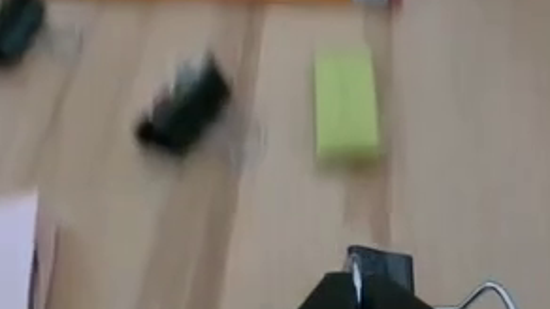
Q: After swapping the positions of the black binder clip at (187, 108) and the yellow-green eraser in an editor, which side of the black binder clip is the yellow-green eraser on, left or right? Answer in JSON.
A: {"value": "left"}
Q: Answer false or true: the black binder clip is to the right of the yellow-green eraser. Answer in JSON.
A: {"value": "false"}
